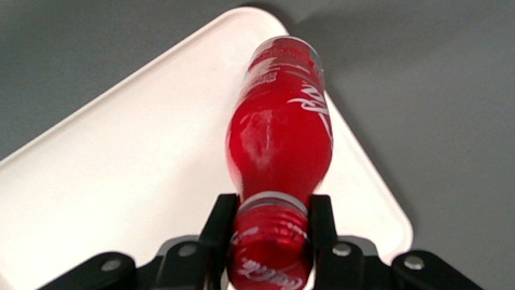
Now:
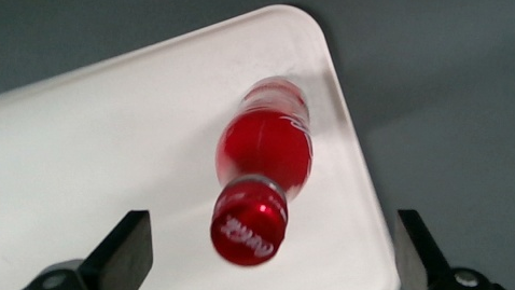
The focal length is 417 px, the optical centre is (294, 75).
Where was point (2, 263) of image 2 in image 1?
hidden
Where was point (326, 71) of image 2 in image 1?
hidden
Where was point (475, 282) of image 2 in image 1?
on the gripper
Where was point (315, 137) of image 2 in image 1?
hidden
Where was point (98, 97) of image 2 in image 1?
[104, 127]
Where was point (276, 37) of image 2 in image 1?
[242, 37]
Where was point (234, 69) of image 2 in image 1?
[213, 75]
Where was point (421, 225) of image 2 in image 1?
on the gripper
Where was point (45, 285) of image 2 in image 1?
on the gripper
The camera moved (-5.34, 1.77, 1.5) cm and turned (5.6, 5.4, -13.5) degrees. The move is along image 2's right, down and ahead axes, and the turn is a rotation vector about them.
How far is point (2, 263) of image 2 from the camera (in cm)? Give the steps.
In image 1: hidden, so can't triangulate
Depth ≈ 33.4 cm
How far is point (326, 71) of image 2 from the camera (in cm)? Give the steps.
In image 1: hidden, so can't triangulate
Depth ≈ 31.5 cm
